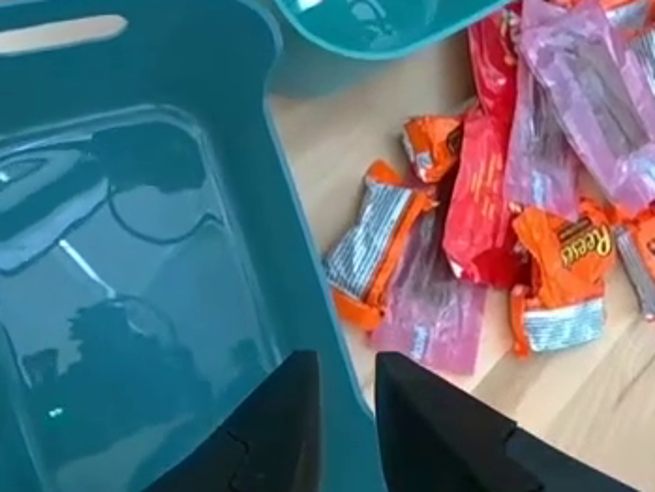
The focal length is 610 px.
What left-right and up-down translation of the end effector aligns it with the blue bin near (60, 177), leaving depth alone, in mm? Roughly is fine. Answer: left: 107mm / up: 6mm
